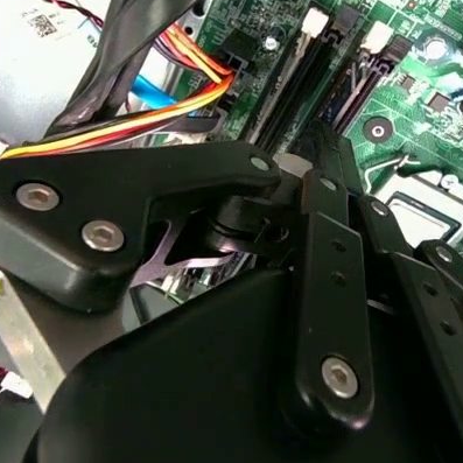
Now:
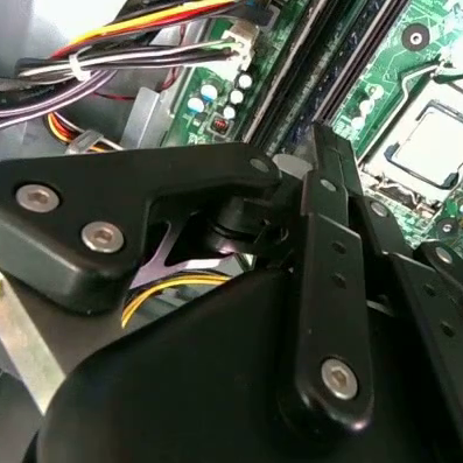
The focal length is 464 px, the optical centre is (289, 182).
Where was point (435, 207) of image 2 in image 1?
hidden
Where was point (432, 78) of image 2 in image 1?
[396, 171]
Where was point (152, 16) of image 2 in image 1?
[83, 137]
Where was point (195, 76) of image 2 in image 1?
hidden
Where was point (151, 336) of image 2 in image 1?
on the gripper
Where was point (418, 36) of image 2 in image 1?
[380, 129]
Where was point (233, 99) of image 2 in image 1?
hidden
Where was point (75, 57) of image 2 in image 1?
hidden
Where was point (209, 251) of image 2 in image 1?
on the gripper
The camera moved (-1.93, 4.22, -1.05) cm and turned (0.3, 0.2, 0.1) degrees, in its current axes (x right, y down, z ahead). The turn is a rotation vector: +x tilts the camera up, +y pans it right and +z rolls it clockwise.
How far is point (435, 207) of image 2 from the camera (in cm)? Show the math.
Same point in image 1: hidden, so can't triangulate
Depth: about 24.1 cm
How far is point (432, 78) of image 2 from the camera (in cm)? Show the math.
Same point in image 1: (396, 171)
Lens distortion: small
Corrected for the turn = (396, 171) rotated by (-0.3, -0.2, -0.1) degrees = (394, 173)
Disparity in y = 173 - 78 = 95 px
Pixels from centre = 173 - 182 = -9 px
Depth = (focal length * move down - pixels from centre * move ahead) / disparity = (464 * 4.22 - (-9) * (-1.05)) / 95 = (1958.08 - 9.45) / 95 = 1948.63 / 95 = 20.5 cm
